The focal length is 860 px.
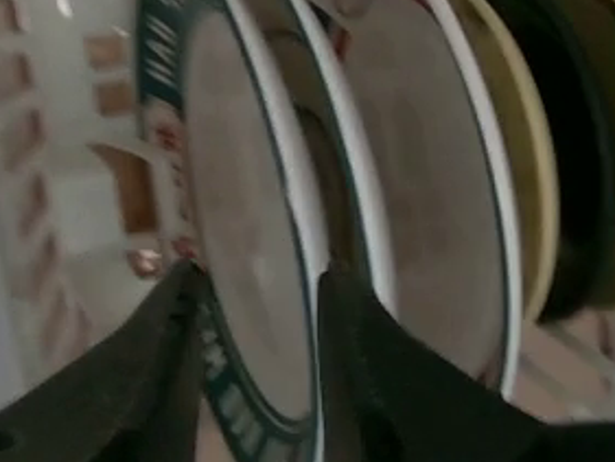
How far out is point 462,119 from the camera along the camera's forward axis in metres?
0.262

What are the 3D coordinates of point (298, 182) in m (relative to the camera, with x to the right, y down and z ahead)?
(-0.003, -0.013, 0.222)

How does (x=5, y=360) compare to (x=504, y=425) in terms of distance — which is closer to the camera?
(x=504, y=425)

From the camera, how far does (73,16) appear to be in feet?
1.212

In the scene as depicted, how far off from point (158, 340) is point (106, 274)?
0.978 ft

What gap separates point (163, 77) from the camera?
358 millimetres

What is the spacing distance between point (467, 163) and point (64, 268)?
0.563 ft

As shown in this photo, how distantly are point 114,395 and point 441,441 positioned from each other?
3.3cm

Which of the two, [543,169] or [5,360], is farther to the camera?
[543,169]

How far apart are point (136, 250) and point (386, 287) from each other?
0.616 feet

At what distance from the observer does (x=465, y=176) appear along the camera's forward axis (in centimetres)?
26.7

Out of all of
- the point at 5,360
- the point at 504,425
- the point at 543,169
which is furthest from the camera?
the point at 543,169

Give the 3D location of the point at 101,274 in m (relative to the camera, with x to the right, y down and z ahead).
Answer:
(-0.093, 0.019, 0.390)

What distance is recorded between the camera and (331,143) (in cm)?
23.9

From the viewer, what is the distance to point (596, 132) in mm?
292

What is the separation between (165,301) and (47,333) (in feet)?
0.617

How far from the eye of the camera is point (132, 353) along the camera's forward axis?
0.100m

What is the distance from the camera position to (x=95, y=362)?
3.86 inches

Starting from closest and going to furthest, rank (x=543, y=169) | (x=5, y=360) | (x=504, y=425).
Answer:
(x=504, y=425), (x=5, y=360), (x=543, y=169)

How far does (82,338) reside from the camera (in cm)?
35.7

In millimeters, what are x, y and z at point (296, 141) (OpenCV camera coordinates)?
(-3, -24, 224)

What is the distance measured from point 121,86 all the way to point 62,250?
8.4 centimetres
